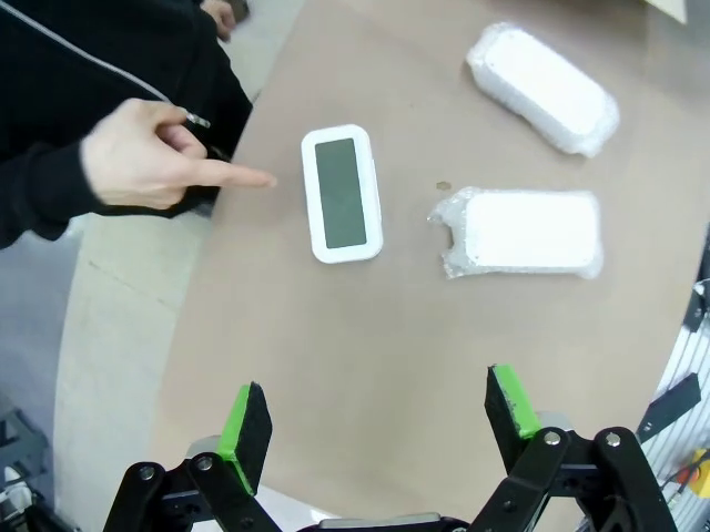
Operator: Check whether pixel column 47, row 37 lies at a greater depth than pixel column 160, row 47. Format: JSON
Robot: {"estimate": false}
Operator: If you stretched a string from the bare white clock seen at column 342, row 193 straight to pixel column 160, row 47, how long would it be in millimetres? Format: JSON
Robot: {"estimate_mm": 280}
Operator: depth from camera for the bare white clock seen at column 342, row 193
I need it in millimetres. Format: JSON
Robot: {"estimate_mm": 390}
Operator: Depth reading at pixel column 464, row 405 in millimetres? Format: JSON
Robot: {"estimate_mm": 427}
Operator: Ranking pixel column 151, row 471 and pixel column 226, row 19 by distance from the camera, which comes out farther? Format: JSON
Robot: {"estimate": "pixel column 226, row 19"}
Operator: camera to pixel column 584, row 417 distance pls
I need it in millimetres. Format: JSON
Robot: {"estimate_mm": 408}
